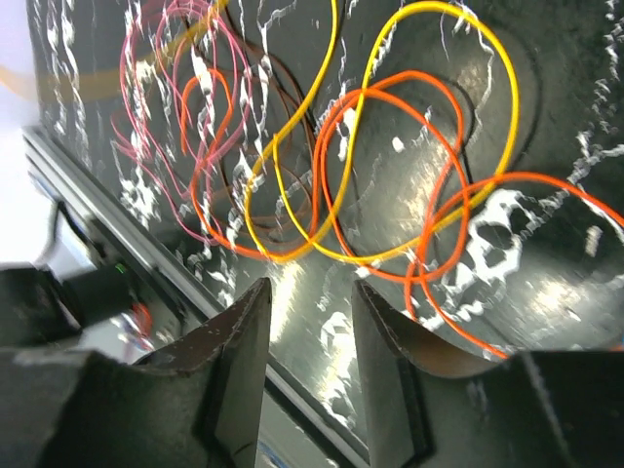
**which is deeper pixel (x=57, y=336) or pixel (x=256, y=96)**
pixel (x=57, y=336)

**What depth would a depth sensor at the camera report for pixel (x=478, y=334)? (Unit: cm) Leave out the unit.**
18.7

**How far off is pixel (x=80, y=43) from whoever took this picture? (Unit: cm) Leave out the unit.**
36.5

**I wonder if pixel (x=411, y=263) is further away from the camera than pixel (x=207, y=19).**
No.

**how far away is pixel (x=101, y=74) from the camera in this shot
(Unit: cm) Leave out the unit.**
35.5

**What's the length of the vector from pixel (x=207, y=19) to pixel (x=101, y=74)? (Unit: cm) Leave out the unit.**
17.0

